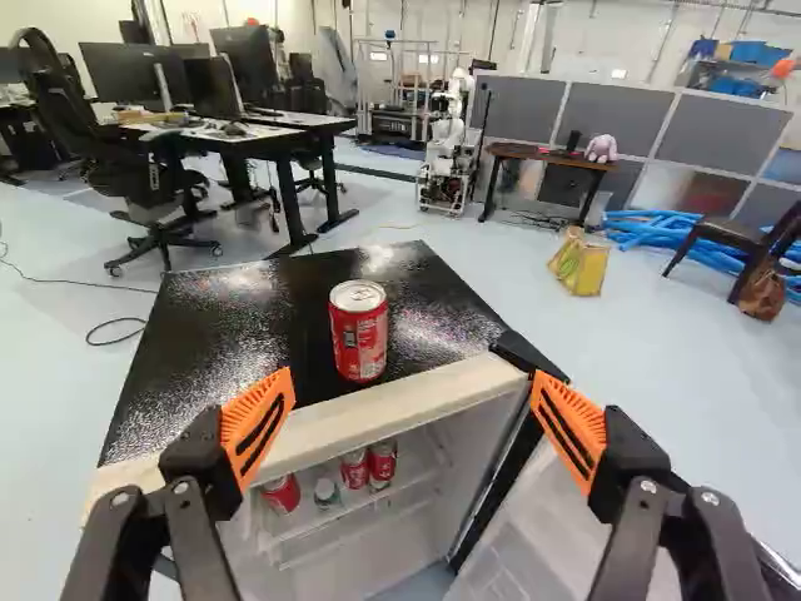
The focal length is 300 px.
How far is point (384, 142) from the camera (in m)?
5.68
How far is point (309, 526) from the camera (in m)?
0.56
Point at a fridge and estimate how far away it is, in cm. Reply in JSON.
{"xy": [239, 307], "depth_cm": 43.5}
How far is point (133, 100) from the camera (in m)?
2.02
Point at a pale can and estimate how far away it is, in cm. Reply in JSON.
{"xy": [327, 492], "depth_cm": 59.2}
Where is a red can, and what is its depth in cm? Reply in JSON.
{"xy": [359, 331], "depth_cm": 29.0}
